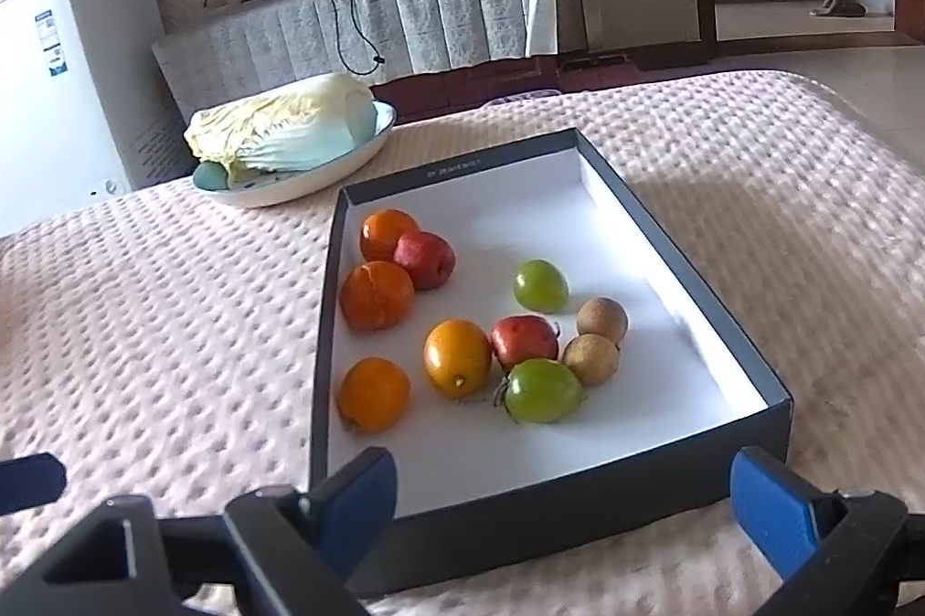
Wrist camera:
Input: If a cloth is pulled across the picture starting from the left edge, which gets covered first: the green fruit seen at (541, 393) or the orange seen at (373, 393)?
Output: the orange
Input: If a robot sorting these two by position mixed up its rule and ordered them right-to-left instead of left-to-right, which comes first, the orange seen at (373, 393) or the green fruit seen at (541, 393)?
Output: the green fruit
